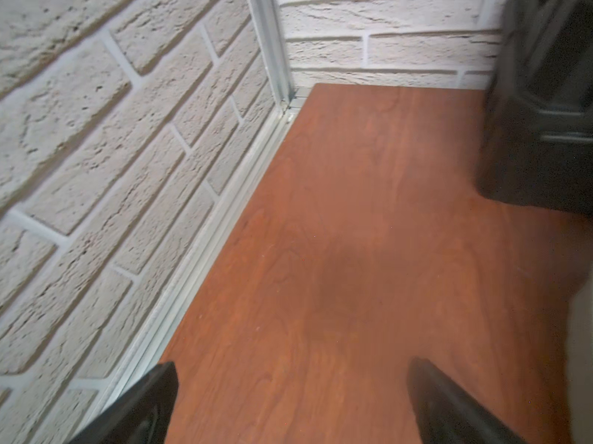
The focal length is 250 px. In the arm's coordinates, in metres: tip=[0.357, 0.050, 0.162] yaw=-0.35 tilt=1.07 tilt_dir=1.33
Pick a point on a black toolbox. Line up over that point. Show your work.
Black toolbox: at (567, 151)
Going straight down, the gripper lands at: (329, 390)
Gap right in the image ≈ 0.202 m
Gap up in the image ≈ 0.141 m
Image right, in the arm's axes = (cos(yaw), sin(yaw)) = (cos(-0.35), sin(-0.35)) = (0.939, -0.343)
Image up, in the arm's axes = (-sin(yaw), cos(yaw)) = (0.343, 0.939)
Move = gap right × image right + gap up × image up = 0.202 × (0.939, -0.343) + 0.141 × (0.343, 0.939) = (0.238, 0.063) m
Goal = tip + move = (0.357, 0.050) + (0.238, 0.063) = (0.595, 0.113) m
Length of the move = √(0.238² + 0.063²) = 0.246 m
Already lined up (within 0.02 m)? 0.246 ≥ 0.02, so no
